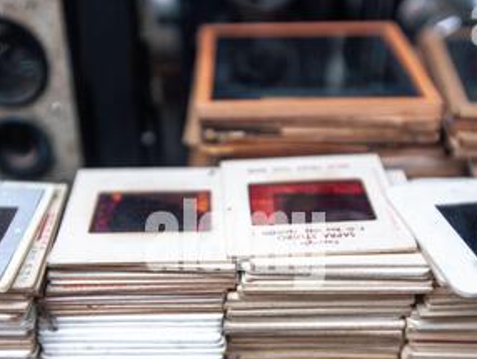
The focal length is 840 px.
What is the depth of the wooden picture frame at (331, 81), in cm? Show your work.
Edges: (193, 83), (438, 93)
Actual size ≈ 7.7 cm
Size in pixels = √((438 - 193)² + (93 - 83)²) = 245 px
Distance from the camera = focal length × actual size / size in pixels = 840 × 7.7 / 245 = 26.4 cm
